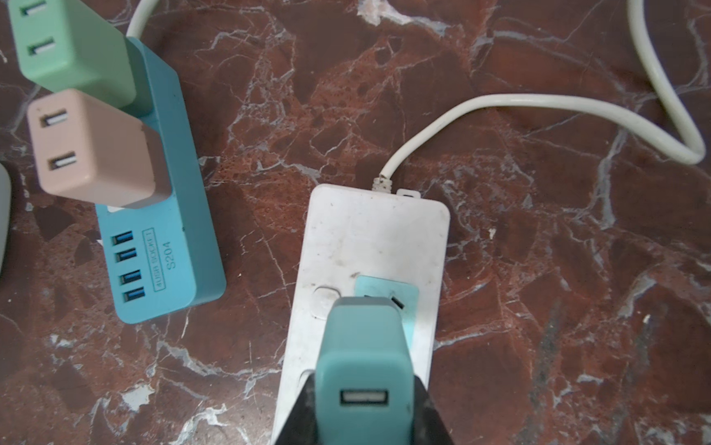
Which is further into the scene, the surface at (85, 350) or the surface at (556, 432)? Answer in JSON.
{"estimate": "surface at (85, 350)"}
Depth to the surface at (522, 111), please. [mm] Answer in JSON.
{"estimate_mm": 184}
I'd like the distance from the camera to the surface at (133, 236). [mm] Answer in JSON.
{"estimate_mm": 163}
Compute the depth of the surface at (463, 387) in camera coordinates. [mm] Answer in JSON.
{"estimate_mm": 170}
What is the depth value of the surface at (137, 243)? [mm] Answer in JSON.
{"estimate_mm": 162}
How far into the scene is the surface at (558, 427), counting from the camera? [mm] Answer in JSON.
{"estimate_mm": 164}
